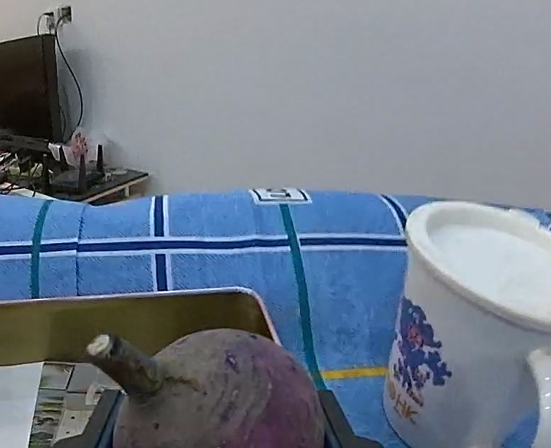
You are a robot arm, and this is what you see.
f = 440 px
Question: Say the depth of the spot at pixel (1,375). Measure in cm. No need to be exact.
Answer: Approximately 19 cm

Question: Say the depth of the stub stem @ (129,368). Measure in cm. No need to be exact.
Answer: Approximately 8 cm

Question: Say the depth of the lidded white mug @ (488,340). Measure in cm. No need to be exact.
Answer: Approximately 14 cm

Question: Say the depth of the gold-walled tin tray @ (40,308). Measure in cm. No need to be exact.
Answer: Approximately 19 cm

